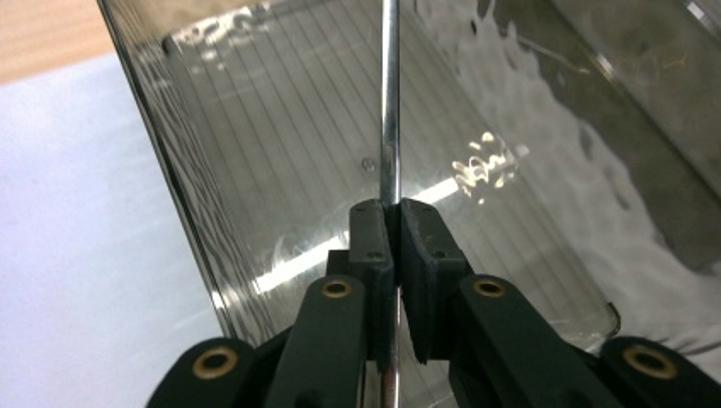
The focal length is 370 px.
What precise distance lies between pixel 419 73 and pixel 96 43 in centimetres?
20.5

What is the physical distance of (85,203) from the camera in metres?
0.183

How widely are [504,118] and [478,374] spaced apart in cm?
16.0

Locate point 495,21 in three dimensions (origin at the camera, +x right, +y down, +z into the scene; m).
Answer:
(0.063, -0.085, 0.170)

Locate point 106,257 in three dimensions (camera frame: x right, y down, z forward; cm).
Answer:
(-12.1, 2.5, 17.4)

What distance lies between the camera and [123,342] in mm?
162

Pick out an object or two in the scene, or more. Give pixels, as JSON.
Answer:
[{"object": "metal rod", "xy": [390, 102]}]

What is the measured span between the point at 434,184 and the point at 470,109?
5.2 centimetres

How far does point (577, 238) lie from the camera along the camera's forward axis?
0.182 metres

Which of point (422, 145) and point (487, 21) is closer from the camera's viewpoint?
point (487, 21)

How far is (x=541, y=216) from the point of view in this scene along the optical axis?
0.191 m

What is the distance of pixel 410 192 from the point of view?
19.1 centimetres

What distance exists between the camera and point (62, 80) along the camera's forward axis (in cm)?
20.6

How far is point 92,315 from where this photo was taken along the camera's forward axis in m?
0.165

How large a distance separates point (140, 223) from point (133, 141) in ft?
0.154

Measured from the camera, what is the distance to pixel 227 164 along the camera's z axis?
0.627 ft

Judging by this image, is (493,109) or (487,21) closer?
(487,21)
